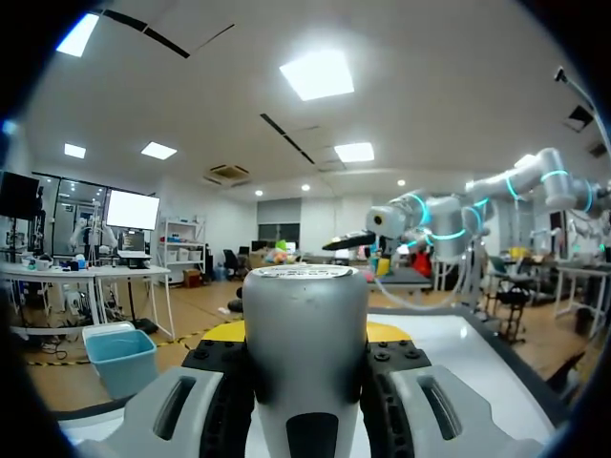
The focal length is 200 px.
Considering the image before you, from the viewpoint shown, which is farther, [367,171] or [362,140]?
[367,171]

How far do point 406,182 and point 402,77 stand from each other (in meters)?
3.06

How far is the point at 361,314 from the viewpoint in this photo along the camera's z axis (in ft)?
0.24

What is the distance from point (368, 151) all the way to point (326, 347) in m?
3.51

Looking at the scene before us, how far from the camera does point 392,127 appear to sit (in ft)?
7.65

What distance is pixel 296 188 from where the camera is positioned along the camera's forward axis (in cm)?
495.1

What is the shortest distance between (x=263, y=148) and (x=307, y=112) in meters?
1.20

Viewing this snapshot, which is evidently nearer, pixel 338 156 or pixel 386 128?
pixel 386 128

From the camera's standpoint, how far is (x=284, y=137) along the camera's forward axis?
2.77 meters

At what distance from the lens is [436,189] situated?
168.89 inches

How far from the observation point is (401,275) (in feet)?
6.12

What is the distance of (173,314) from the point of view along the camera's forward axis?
7.023 feet

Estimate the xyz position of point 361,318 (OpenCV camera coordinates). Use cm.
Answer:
(2.0, 3.2, 7.1)

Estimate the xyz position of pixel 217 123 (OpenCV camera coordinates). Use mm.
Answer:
(-1273, -1543, 2246)

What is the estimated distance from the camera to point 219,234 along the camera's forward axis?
5104 mm

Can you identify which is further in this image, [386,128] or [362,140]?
[362,140]

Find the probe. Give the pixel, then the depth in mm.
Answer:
(305,354), 62 mm

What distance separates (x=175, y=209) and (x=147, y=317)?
296.9 centimetres
